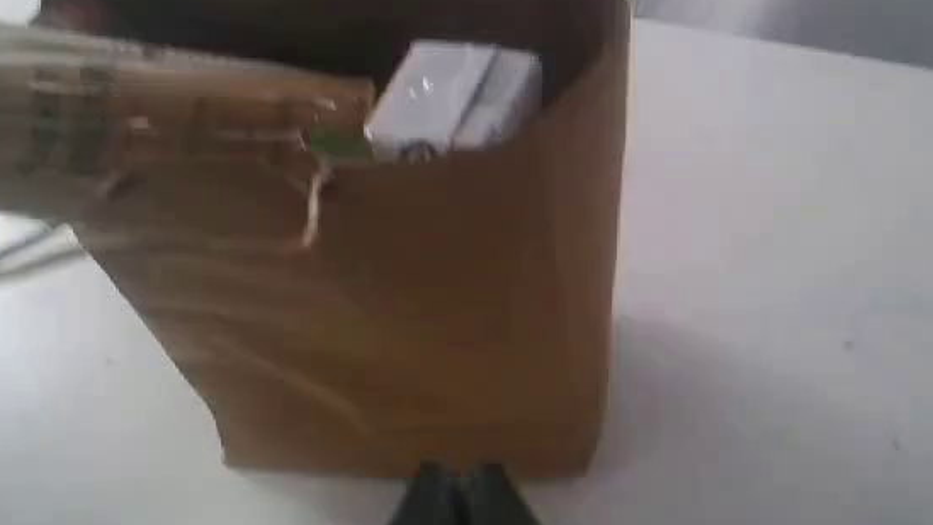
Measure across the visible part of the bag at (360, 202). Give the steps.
Real size ≈ 17.1 cm
Endpoints: (121, 200), (619, 206)
Apparent size = √((619 − 121)² + (206 − 200)²) = 498 px
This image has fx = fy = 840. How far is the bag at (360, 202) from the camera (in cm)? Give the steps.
Distance = focal length × real size / apparent size = 840 × 17.1 / 498 = 28.8 cm
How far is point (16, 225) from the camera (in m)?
0.67
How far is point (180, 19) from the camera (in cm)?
37.8
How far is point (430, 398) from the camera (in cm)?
37.3
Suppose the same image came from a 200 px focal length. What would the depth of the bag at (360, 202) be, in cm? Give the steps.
Distance = focal length × real size / apparent size = 200 × 17.1 / 498 = 6.9 cm
